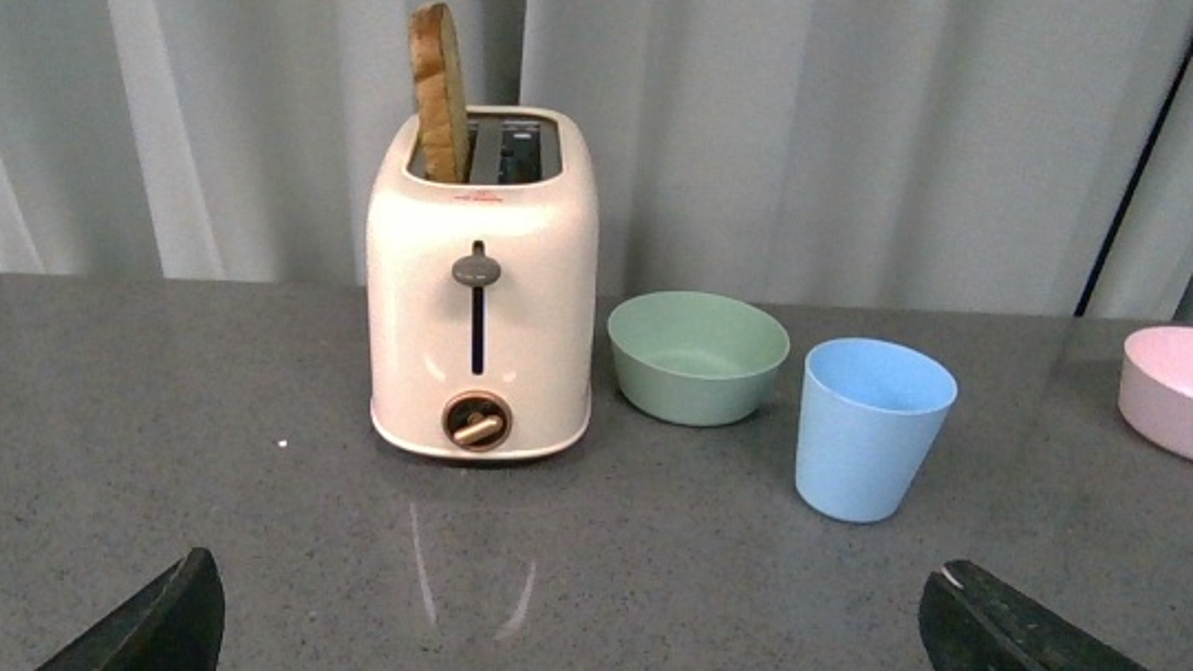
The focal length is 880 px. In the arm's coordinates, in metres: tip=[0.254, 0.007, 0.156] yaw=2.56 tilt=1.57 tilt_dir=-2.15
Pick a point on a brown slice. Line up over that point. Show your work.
Brown slice: at (437, 91)
Where the gripper would land: below the image
Error right in the image ≈ -0.032 m
Error up in the image ≈ 0.433 m
Image right, in the arm's axes = (cos(yaw), sin(yaw)) = (cos(2.56), sin(2.56)) = (-0.836, 0.549)
Image up, in the arm's axes = (-sin(yaw), cos(yaw)) = (-0.549, -0.836)
Move = error right * image right + error up * image up = -0.032 * (-0.836, 0.549) + 0.433 * (-0.549, -0.836) = (-0.211, -0.380) m
New position = tip + move = (0.254, 0.007) + (-0.211, -0.380) = (0.043, -0.373) m
Distance to move = sqrt((-0.211)^2 + (-0.380)^2) = 0.435 m
Lined up to begin with (within 0.02 m)? 0.435 >= 0.02, so no
